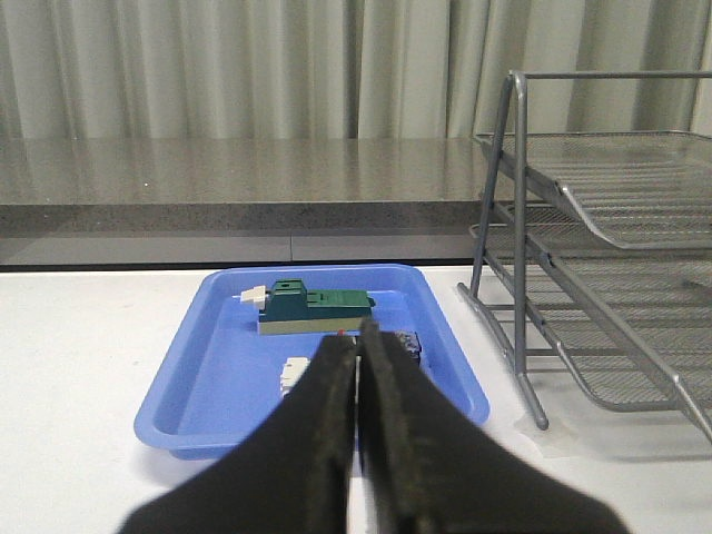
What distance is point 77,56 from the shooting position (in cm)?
121.4

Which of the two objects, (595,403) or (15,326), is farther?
(15,326)

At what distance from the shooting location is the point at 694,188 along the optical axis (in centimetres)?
52.3

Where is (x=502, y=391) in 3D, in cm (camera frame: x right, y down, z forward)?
(12.8, 13.1, 48.2)

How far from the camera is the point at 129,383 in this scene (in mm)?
494

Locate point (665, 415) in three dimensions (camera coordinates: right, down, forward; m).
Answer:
(0.251, 0.141, 0.448)

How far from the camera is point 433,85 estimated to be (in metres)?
1.261

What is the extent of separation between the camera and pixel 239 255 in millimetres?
757

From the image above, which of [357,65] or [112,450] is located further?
[357,65]

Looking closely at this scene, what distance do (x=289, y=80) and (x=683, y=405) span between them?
1111mm

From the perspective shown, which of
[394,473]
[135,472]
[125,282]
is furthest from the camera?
[125,282]

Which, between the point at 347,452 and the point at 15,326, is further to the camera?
the point at 15,326

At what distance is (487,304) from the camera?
630 millimetres

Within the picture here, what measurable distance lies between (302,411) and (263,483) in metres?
0.021

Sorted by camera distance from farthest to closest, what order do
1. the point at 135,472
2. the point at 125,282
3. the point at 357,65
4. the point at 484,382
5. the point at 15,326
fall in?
the point at 357,65
the point at 125,282
the point at 15,326
the point at 484,382
the point at 135,472

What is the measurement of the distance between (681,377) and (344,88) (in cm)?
108.3

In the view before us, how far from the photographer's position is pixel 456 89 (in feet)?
4.182

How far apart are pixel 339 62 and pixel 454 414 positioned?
1224 mm

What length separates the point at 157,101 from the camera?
124.4 centimetres

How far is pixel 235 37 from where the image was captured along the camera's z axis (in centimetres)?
122.1

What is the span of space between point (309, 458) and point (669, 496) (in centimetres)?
39.1

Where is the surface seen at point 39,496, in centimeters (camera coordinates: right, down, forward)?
(-21.3, 17.1, 36.8)

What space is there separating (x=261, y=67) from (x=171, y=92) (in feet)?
0.706
